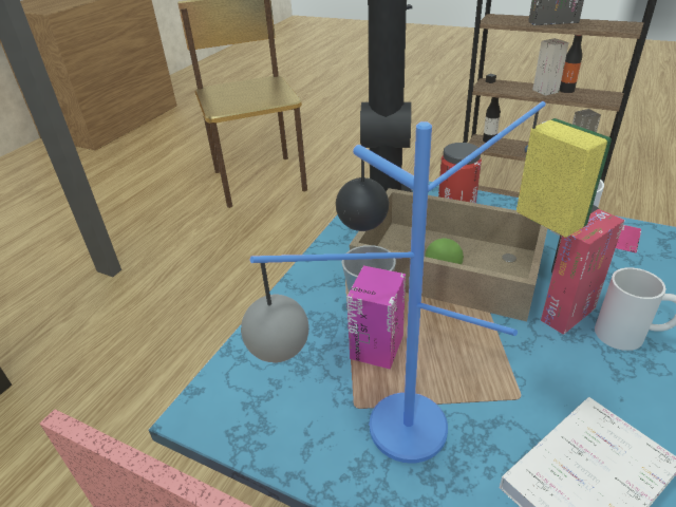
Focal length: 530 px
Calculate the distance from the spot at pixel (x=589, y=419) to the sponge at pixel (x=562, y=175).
12.9 in

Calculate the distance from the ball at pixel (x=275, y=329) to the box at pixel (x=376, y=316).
12.3 in

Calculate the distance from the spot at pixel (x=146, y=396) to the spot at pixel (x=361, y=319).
46.8 in

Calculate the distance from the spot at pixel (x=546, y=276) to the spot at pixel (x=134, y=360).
55.2 in

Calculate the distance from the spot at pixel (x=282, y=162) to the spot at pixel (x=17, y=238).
52.6 in

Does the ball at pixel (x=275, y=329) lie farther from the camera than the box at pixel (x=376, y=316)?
no

